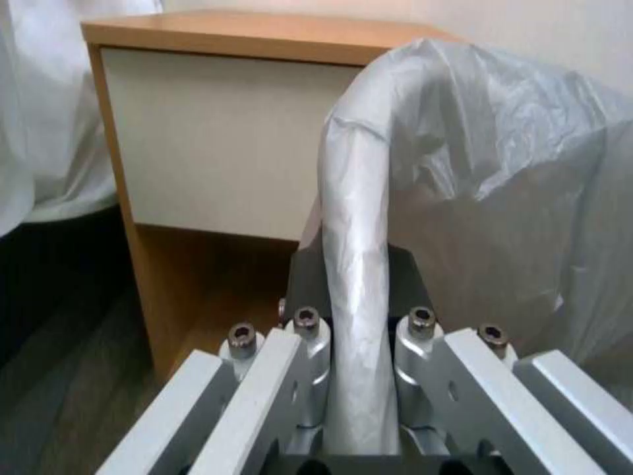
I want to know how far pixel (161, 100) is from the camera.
32.0 centimeters.
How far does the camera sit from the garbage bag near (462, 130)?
11.1 centimeters.
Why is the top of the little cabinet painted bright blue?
The top of the cabinet isn't blue; it's an orange-brown wood colour.
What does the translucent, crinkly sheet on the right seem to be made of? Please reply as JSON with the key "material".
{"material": "plastic"}
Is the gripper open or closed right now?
It's partly open, with a gap between its fingers filled by whitish plastic.
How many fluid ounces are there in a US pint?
There are 16 US fluid ounces in a US pint.
